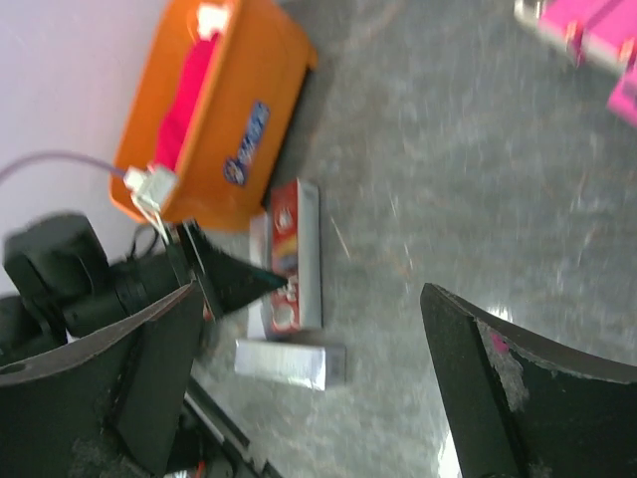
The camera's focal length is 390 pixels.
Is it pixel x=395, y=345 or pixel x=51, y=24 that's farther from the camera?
Pixel x=51, y=24
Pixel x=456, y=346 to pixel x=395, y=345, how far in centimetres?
31.8 centimetres
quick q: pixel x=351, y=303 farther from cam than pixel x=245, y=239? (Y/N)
N
